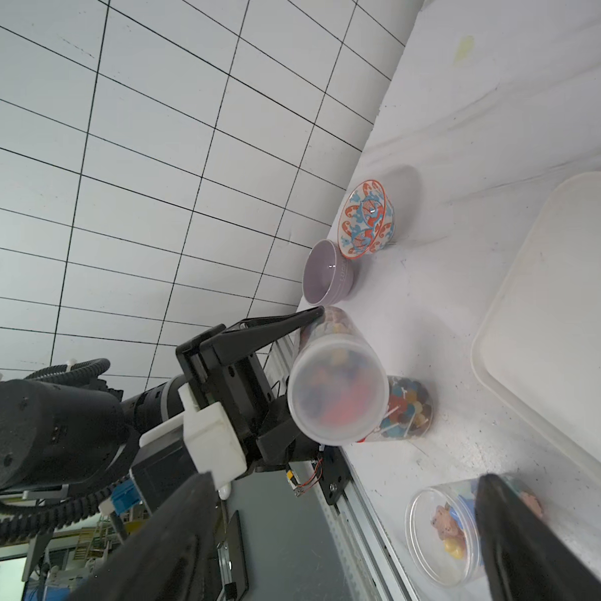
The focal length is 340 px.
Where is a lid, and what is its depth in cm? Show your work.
Location: (338, 386)
Endpoints: (332, 444), (343, 334)
Apparent size = √((343 − 332)² + (444 − 334)²) = 111 px
Real size ≈ 5.5 cm
Depth = focal length × real size / apparent size = 340 × 5.5 / 111 = 16.8 cm
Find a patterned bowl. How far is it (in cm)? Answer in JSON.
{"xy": [362, 211], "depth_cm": 58.4}
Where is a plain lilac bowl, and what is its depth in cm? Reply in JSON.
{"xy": [332, 293], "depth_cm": 56.9}
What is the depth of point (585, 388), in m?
0.297
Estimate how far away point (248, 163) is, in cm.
63.4
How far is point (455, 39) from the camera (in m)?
0.513
